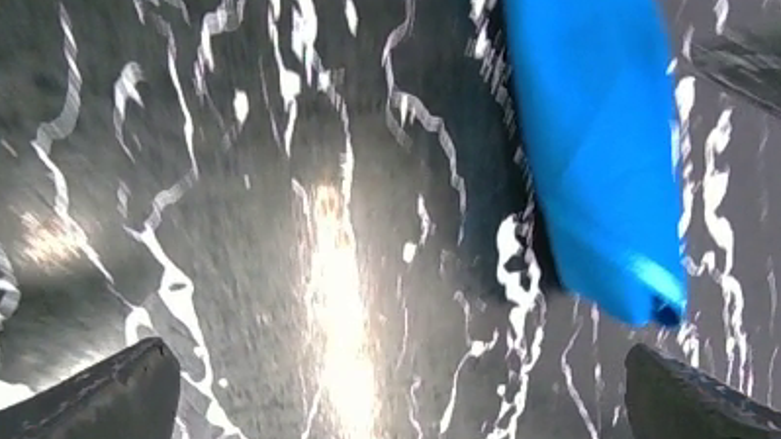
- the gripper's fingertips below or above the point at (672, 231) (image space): below
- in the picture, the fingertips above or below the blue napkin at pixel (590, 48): below
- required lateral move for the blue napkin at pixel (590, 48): right
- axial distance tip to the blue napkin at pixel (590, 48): 19.1 centimeters
